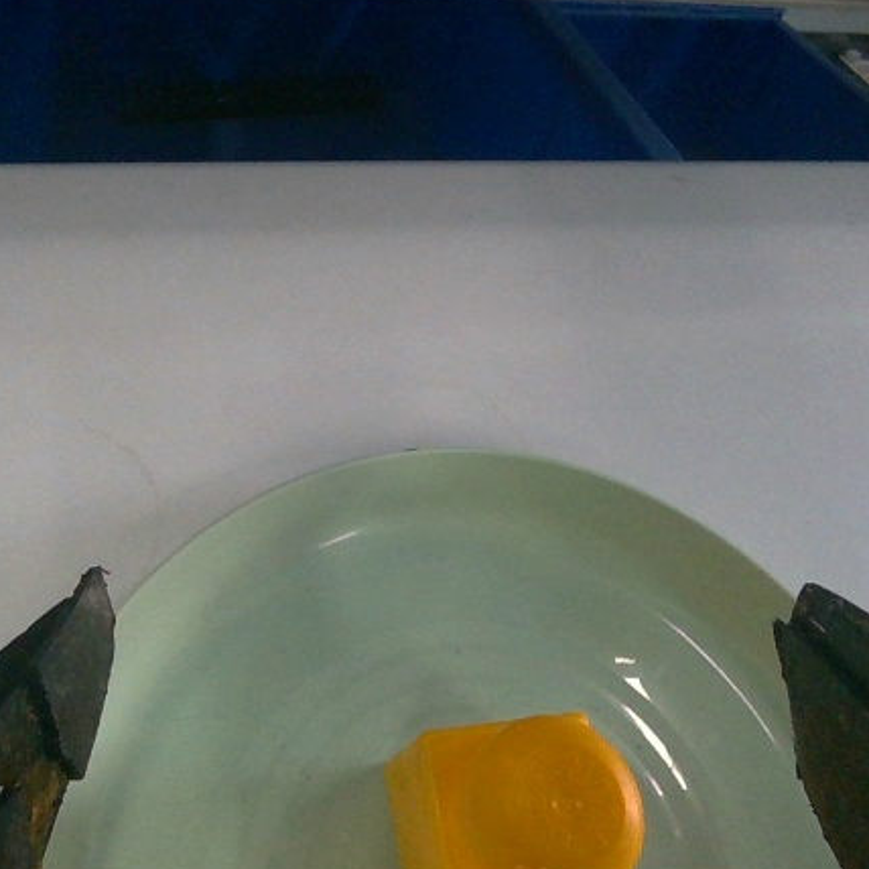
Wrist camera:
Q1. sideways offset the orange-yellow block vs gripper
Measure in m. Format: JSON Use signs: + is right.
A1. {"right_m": 0.013}

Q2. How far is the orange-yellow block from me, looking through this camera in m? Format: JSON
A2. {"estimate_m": 0.113}

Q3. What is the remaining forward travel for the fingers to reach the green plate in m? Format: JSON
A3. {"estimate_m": 0.068}

